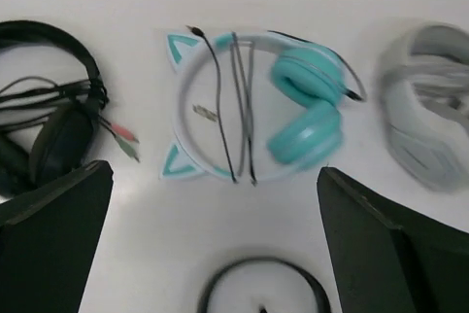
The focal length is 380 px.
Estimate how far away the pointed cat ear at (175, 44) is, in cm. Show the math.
Physical size ~ 3.2 cm
Edge pixels: (166, 36), (187, 55)
Size in pixels = sqrt((187 - 166)**2 + (55 - 36)**2) = 28 px
Depth = focal length * physical size / size in pixels = 380 * 3.2 / 28 = 43.4 cm
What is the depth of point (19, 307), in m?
0.087
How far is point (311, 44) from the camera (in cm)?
43.4
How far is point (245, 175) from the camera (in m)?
0.453
